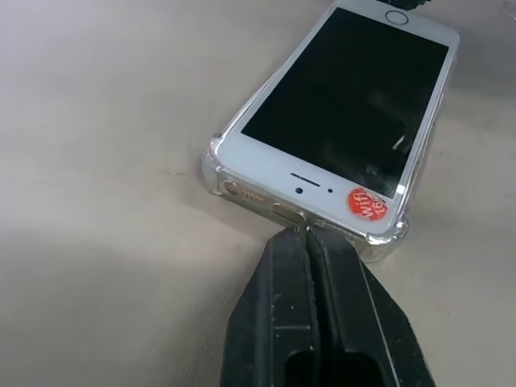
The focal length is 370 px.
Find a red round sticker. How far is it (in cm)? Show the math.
Pixel: (365, 203)
Edges: (348, 194), (383, 216)
Apparent size = √((383 − 348)² + (216 − 194)²) = 41 px
True size ≈ 1.2 cm
Depth = focal length × true size ÷ apparent size = 370 × 1.2 ÷ 41 = 10.8 cm
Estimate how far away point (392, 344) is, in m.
0.058
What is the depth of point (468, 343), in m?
0.098
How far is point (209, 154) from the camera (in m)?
0.110
